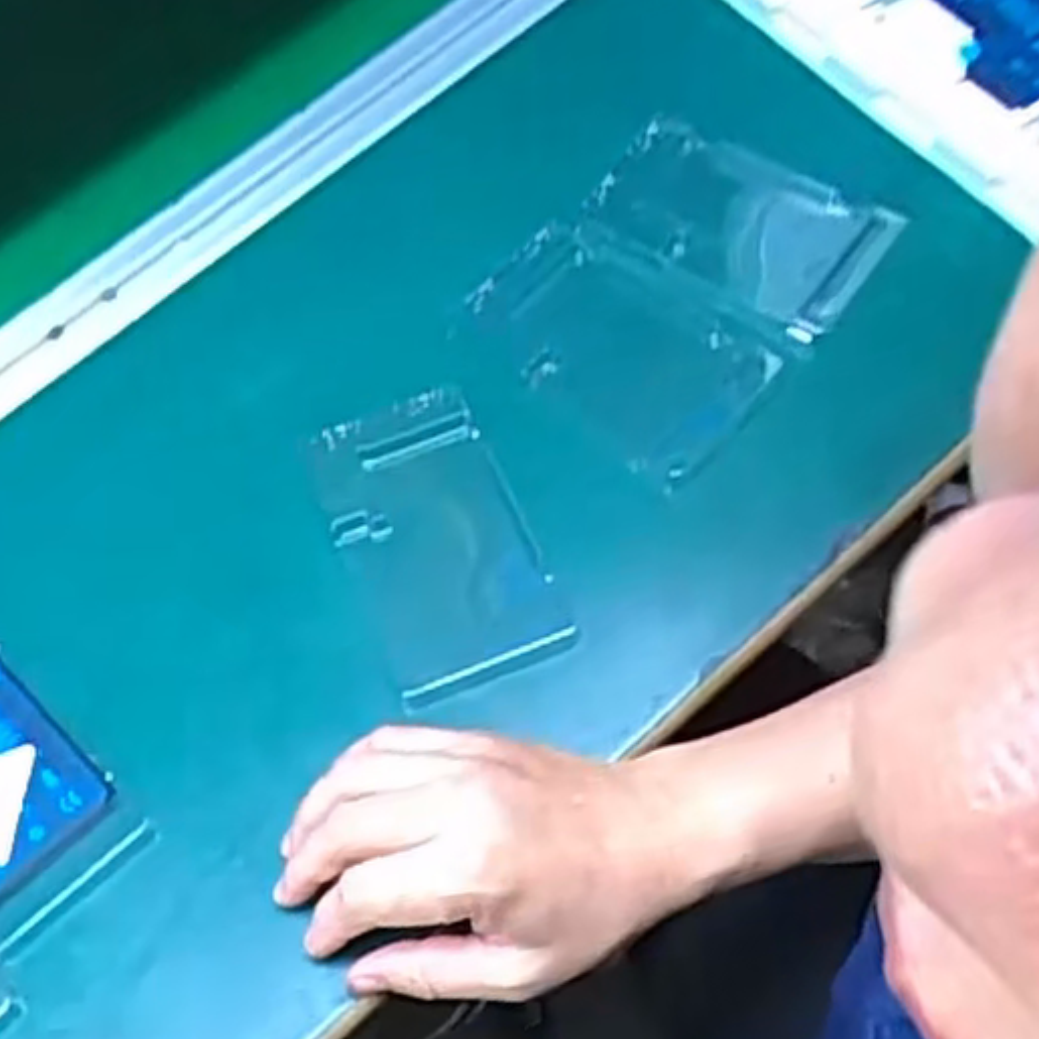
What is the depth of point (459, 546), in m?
0.54
